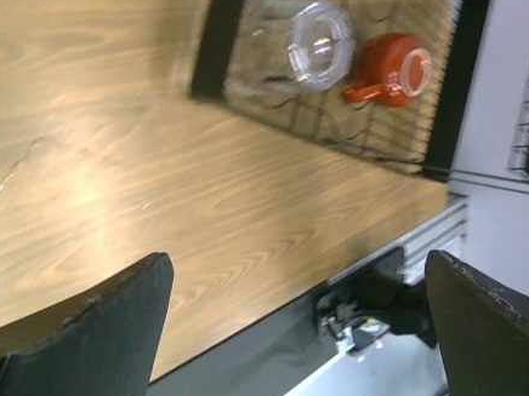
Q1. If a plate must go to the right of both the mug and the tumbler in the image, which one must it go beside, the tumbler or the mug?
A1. The mug.

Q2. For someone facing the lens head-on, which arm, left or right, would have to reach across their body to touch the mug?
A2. Right.

